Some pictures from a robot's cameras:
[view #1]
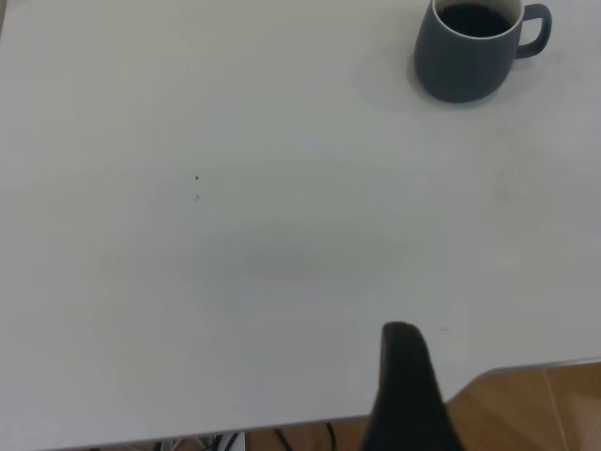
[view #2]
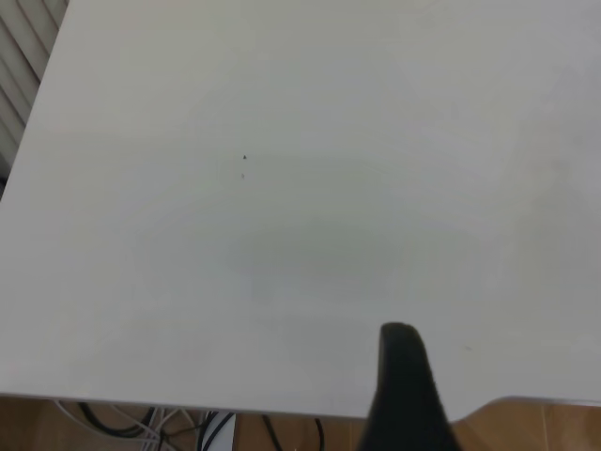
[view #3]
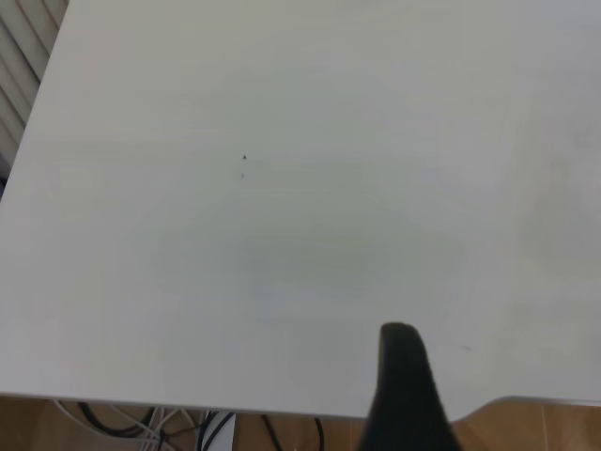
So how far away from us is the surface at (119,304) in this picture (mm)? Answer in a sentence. I'd estimate 507 mm.
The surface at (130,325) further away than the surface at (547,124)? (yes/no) No
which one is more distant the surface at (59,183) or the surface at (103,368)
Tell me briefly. The surface at (59,183), by depth.
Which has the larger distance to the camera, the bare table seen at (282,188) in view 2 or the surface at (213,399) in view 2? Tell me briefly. The bare table seen at (282,188) in view 2, by depth.
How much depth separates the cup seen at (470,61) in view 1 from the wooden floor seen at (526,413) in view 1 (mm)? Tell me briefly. Around 809 mm, I think.
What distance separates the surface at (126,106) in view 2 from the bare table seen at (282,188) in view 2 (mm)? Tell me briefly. About 191 mm, straight-line.
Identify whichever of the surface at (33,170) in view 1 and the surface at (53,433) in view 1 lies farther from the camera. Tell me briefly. Looks like the surface at (33,170) in view 1.
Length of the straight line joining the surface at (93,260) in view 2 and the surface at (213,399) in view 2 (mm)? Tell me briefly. Somewhere around 171 mm.
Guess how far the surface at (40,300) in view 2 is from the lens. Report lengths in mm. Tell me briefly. About 511 mm from the camera.
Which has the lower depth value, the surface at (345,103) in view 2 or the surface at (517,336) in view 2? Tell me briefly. Looks like the surface at (517,336) in view 2.
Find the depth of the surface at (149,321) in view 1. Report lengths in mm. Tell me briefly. 508 mm or so.
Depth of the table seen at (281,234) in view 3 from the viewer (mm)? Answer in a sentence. That's 533 mm.
